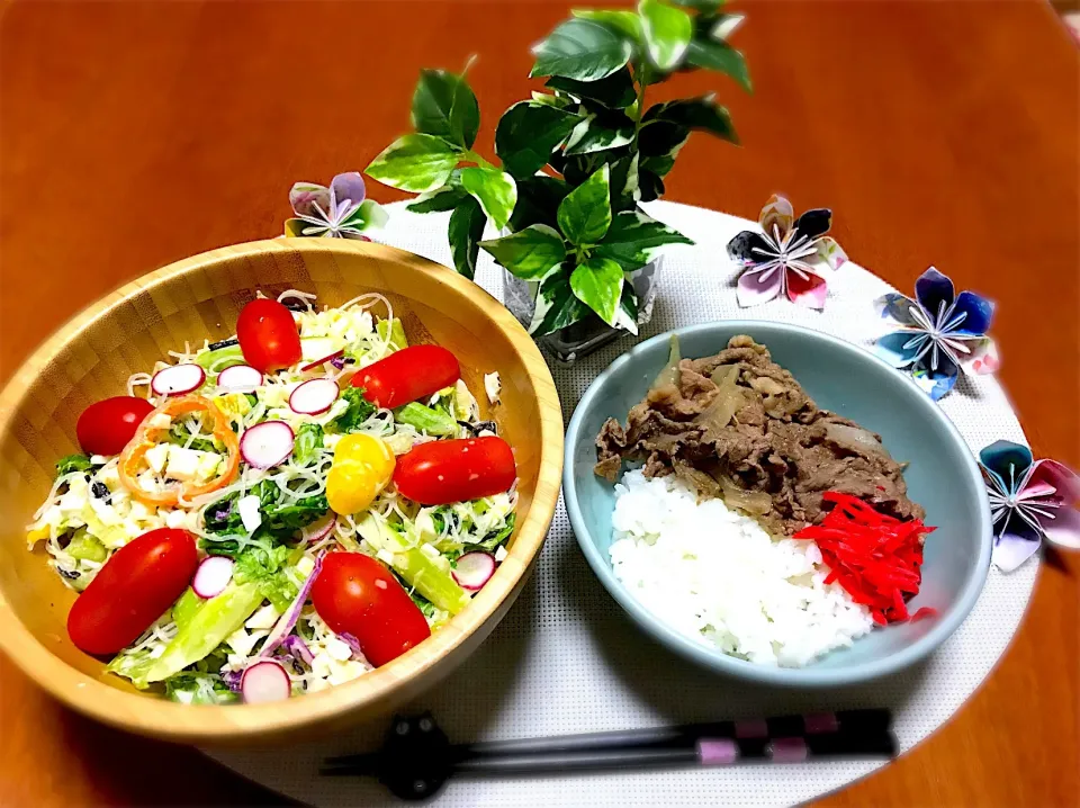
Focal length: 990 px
From the black chopstick seen at <613, 750> to the red cherry tomato seen at <133, 591> it is 17.4 cm.
In this photo, of the red cherry tomato seen at <133, 591> and the beef bowl seen at <775, 503>, the more distant one is the beef bowl.
The 3D distance between the beef bowl seen at <775, 503> and the point at <890, 323> comes to 13.3 cm.
Depth-wise, of the black chopstick seen at <613, 750> and the light blue ceramic bowl seen at <839, 395>, the nearer is the black chopstick.
In this image, the depth of the point at <738, 458> is roughly 38.7 cm.
Comparing how far the point at <937, 328> and the point at <874, 584> are from the camera, the nearer is the point at <874, 584>.
The distance separating the point at <937, 328> and the light blue ceramic bowl seen at <839, 395> is roughly 6.8 cm.
